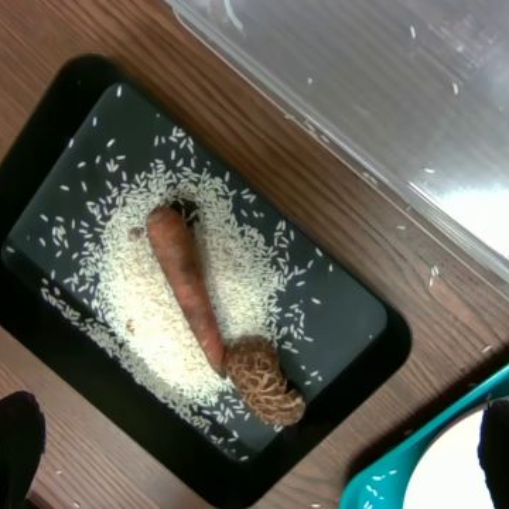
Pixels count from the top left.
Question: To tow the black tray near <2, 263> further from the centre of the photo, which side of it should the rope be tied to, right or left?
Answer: left

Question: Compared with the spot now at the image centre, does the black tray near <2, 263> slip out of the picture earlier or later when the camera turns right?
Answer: earlier

